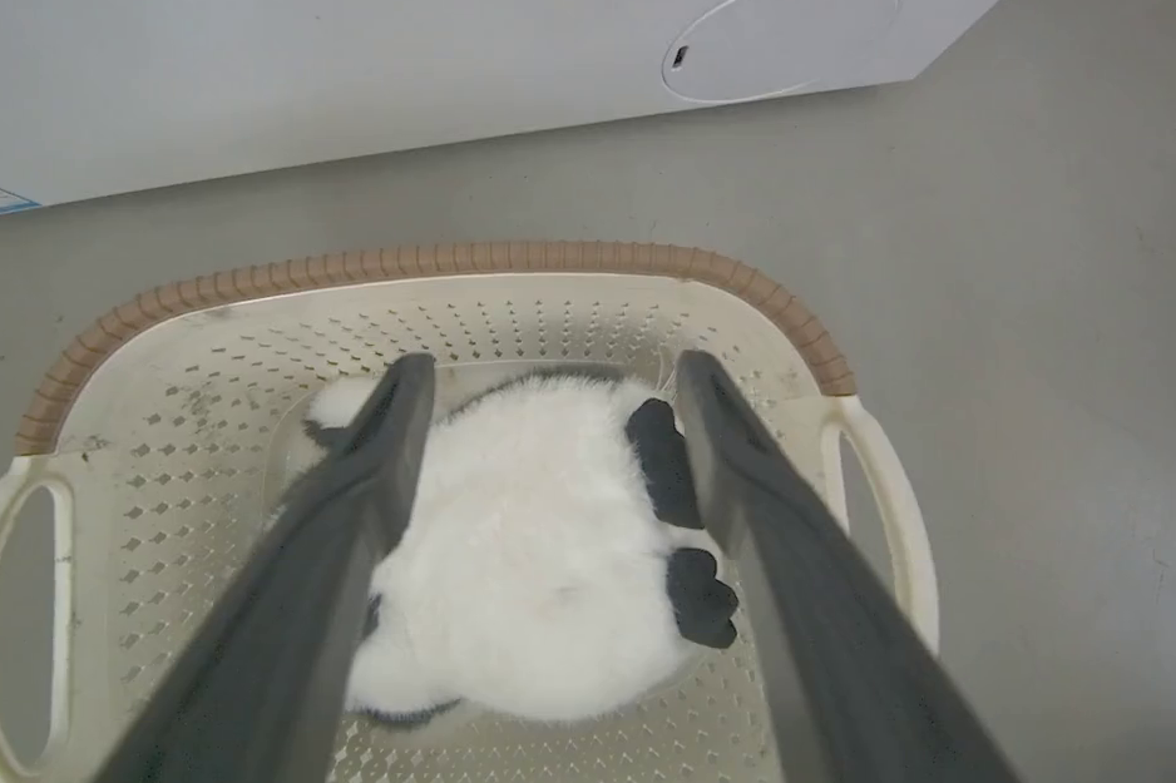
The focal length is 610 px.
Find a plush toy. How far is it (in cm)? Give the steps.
Position in the image: (549, 595)
Endpoints: (531, 373), (544, 721)
Size in the image = √((544 - 531)² + (721 - 373)²) = 348 px
True size ≈ 13.9 cm
Distance from the camera = focal length · true size / size in the image = 610 · 13.9 / 348 = 24.4 cm
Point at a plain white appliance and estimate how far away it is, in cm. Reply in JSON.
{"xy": [58, 50], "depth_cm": 23.1}
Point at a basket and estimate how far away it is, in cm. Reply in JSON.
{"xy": [169, 391], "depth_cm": 26.6}
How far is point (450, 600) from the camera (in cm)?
24.2
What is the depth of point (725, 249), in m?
0.38
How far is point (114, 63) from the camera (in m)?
0.24
